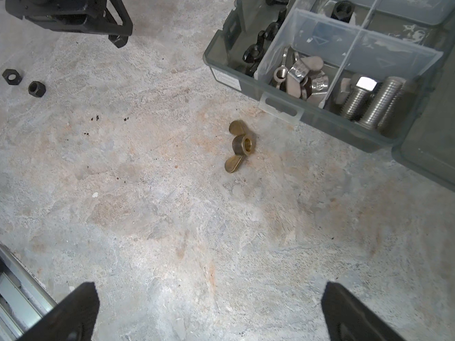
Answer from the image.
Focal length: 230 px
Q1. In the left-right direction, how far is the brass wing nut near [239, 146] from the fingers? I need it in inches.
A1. 1.4 in to the right

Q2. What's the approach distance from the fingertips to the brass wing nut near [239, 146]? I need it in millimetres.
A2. 171 mm

